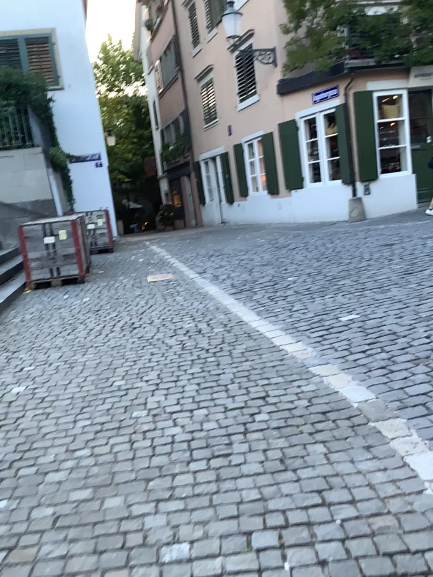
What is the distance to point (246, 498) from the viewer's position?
2429 millimetres

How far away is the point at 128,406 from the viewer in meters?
3.61

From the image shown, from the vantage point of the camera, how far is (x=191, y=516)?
2340 mm

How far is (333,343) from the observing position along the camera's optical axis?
439cm

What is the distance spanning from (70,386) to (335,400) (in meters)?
1.78

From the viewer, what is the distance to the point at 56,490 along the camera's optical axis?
266cm

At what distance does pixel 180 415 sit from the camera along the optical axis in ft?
11.1

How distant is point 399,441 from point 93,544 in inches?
55.9

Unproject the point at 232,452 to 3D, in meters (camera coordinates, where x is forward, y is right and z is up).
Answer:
(2.86, 0.07, -0.77)

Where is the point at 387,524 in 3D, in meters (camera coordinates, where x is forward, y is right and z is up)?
(2.13, 0.60, -0.83)

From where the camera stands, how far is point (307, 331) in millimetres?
4766

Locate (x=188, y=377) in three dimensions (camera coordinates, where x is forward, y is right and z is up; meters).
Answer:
(4.03, -0.18, -0.59)

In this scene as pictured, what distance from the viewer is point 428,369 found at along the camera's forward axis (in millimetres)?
3542

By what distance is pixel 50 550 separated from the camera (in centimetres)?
221
